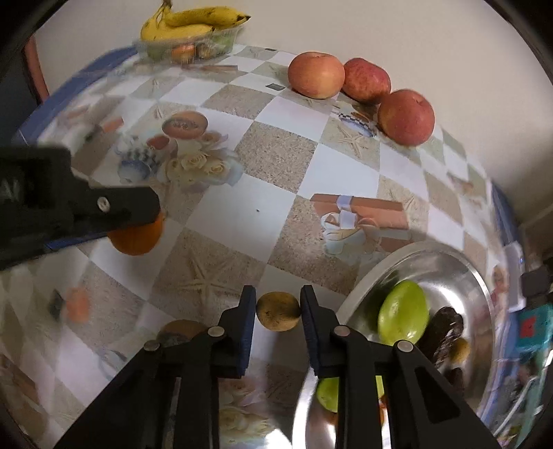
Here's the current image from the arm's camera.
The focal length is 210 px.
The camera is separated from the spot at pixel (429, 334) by 13 centimeters.
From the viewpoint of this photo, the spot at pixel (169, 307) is 12 centimeters away.
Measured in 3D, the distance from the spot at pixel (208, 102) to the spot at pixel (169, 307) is 21 centimeters.
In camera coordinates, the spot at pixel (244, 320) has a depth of 9 centimeters.
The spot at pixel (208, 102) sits 19 centimeters from the camera.
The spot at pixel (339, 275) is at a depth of 15 centimeters.
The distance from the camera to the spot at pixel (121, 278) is 12 centimeters.
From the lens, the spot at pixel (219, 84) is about 21 centimeters away.
